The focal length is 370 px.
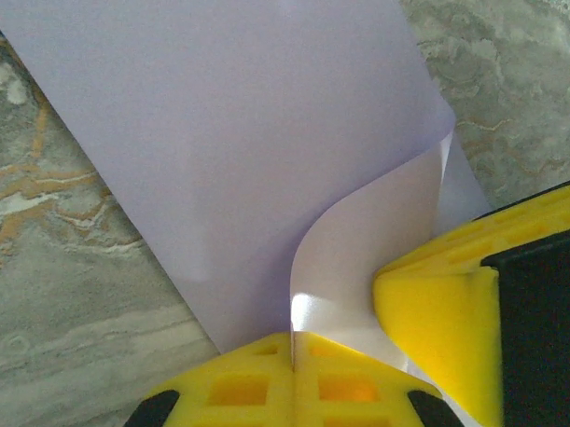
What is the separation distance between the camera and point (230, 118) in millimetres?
88

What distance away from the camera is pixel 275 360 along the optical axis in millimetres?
75

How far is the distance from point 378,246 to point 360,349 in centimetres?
3.0

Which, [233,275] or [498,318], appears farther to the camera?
[233,275]

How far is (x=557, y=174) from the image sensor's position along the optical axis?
0.468ft

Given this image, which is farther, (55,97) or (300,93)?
(300,93)

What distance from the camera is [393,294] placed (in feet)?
0.309

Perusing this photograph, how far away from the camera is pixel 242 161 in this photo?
90mm

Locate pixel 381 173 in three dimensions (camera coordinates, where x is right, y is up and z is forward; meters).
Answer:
(0.028, 0.012, 0.108)

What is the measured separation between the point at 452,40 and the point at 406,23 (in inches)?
0.78

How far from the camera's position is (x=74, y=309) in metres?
0.075

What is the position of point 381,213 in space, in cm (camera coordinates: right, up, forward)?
(2.8, 0.0, 10.7)

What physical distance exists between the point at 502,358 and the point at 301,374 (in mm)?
39

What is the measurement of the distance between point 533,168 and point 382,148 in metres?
0.071

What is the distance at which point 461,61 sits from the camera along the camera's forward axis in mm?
121

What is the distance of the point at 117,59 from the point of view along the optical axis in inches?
3.09

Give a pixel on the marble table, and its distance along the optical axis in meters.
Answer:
[67,300], 0.075 meters
